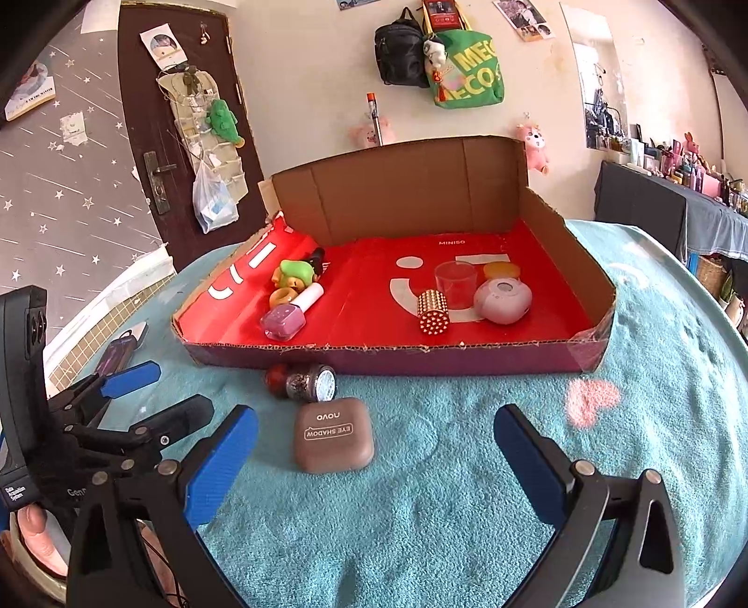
1. Based on the image, is the gold studded cylinder less than 2 in across?
(a) Yes (b) No
(a) Yes
2. Compared with the gold studded cylinder, is the cardboard tray seen at 391,212 closer to the camera or farther from it?
(a) farther (b) closer
(a) farther
